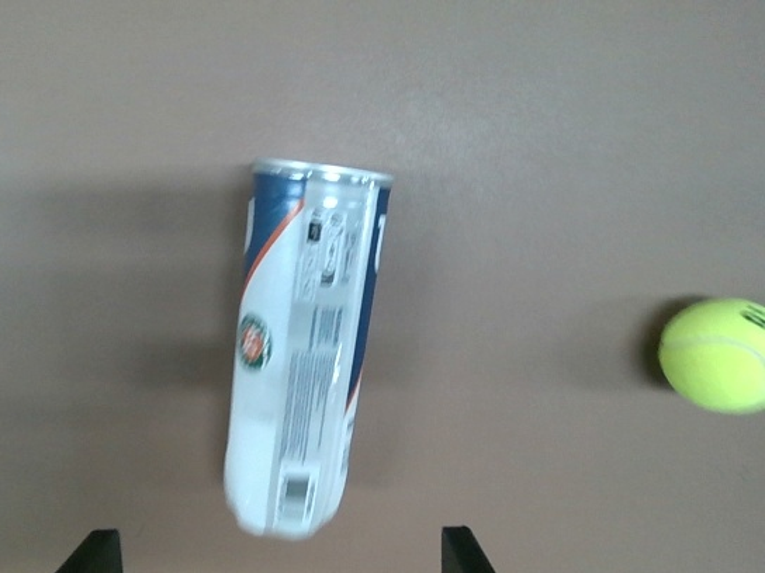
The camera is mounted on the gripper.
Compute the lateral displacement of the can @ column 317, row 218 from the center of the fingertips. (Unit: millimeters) 11 millimeters right
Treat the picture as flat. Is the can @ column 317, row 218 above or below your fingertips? Above
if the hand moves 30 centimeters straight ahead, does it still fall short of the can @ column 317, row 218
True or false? False
